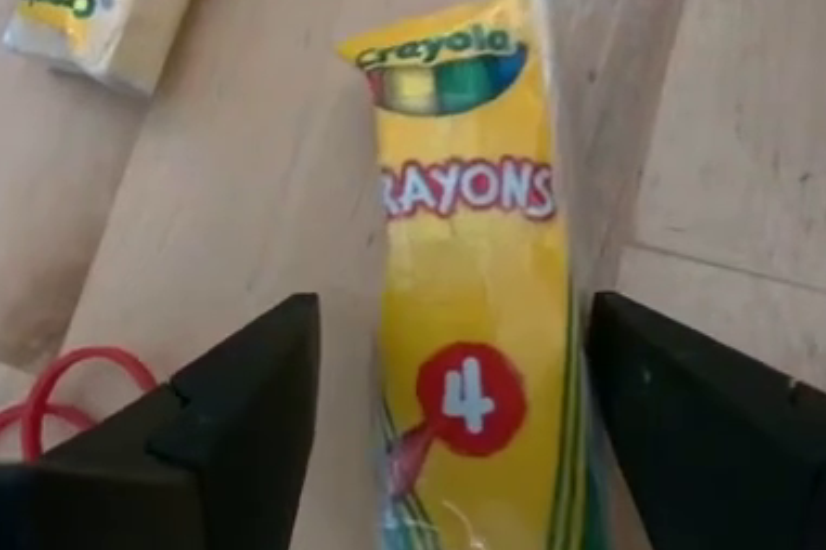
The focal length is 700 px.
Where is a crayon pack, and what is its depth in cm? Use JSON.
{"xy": [475, 306], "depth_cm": 9.4}
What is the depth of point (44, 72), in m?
0.147
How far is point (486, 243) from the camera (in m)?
0.095
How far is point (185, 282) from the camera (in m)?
0.130
